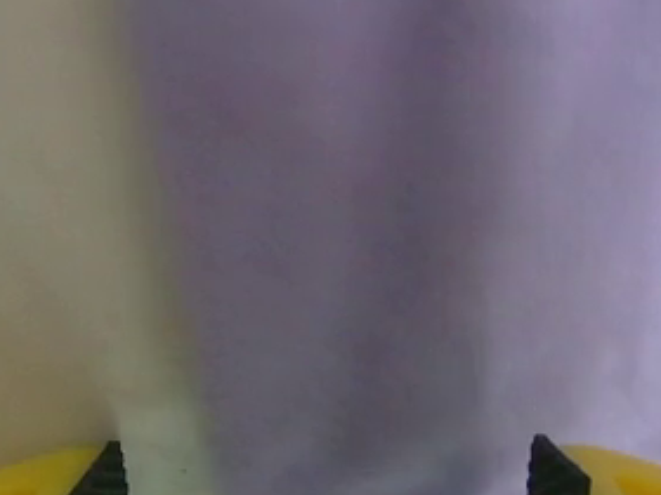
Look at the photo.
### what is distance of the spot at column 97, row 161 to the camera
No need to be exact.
8cm or so.

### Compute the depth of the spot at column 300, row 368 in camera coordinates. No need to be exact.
The depth is 10cm.

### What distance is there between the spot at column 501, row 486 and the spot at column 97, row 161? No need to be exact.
approx 6cm

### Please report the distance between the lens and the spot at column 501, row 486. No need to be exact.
Close to 11cm.

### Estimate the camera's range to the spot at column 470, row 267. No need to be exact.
10cm.

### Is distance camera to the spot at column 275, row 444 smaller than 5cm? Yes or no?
no

